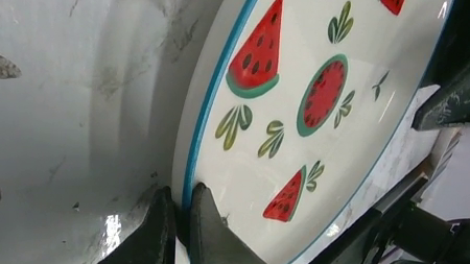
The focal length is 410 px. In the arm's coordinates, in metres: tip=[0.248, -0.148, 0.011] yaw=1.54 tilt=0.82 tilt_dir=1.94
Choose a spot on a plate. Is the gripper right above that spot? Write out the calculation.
Plate: pixel (326, 29)
Going straight down, the gripper lands at: (171, 187)
Offset right in the image ~ 0.079 m
Offset up in the image ~ 0.044 m
Image right, in the arm's axes = (cos(yaw), sin(yaw)) = (cos(1.54), sin(1.54)) = (0.031, 1.000)
Image up, in the arm's axes = (-sin(yaw), cos(yaw)) = (-1.000, 0.031)
Move = offset right * image right + offset up * image up = 0.079 * (0.031, 1.000) + 0.044 * (-1.000, 0.031) = (-0.042, 0.080) m
New position = tip + move = (0.248, -0.148) + (-0.042, 0.080) = (0.206, -0.068) m
Distance to move = sqrt((-0.042)**2 + 0.080**2) = 0.090 m
Lined up (within 0.02 m)? 0.090 >= 0.02, so no
